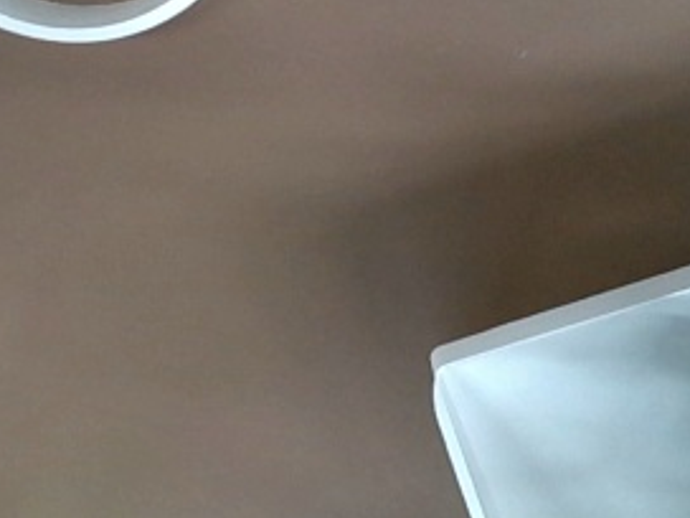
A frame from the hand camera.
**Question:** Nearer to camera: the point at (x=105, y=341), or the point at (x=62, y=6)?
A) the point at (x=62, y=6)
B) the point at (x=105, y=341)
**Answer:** A)

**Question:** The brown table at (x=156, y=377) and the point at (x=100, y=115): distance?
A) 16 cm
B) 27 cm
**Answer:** A)

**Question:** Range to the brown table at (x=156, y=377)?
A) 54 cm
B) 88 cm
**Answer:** A)

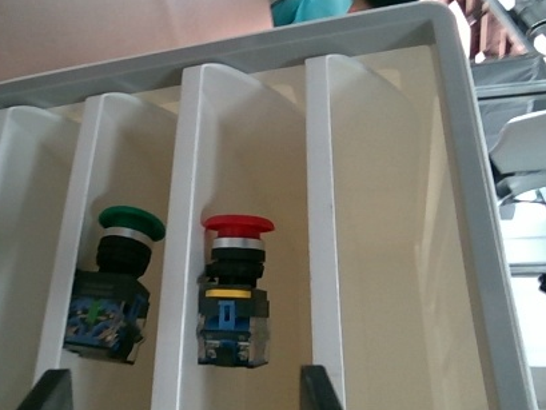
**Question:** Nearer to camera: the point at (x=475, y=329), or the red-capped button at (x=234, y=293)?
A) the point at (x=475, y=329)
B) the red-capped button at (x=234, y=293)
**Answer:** A)

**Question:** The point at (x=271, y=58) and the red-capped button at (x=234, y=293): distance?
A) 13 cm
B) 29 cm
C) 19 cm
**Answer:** A)

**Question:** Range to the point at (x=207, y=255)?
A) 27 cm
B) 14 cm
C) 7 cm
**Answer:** A)

